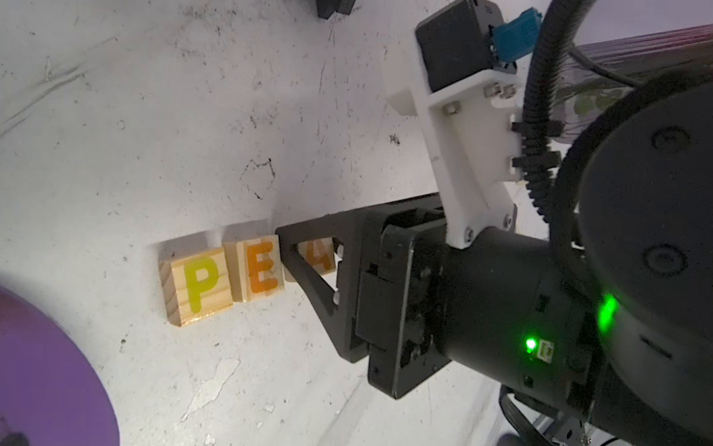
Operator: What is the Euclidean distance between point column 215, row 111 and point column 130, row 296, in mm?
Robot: Approximately 101 mm
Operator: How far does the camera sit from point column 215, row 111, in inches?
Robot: Approximately 9.3 in
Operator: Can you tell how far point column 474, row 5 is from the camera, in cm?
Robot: Approximately 18.8 cm
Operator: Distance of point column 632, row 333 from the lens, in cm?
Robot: Approximately 11.2 cm
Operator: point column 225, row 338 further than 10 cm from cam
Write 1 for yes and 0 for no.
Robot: 1
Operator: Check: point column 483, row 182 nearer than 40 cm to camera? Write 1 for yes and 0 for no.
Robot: 1
